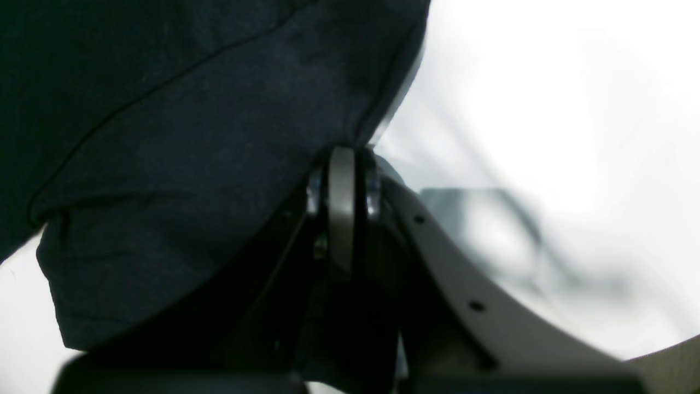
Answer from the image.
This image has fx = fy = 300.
Input: So which is further, point 561,357 or point 421,244?
Output: point 421,244
Input: how far point 536,360 from point 563,347
[millimetres]
Output: 7 millimetres
Input: Judge whether point 471,289 lies more than 28 millimetres away from the camera. Return a boolean.
Output: true
Input: Estimate the camera's range to point 536,360. [millimetres]
Output: 45 millimetres
Input: What depth does the camera see point 473,308 at in millimetres?
Output: 56 millimetres
Input: What is the distance between the camera and point 563,347 in millimetres?
Output: 48 millimetres
Input: Kindly provide the distance between point 695,89 and point 421,244. [millimetres]
Output: 116 millimetres
Input: Let me know whether point 695,89 is farther from the camera than 170 millimetres. Return a boolean.
Output: false
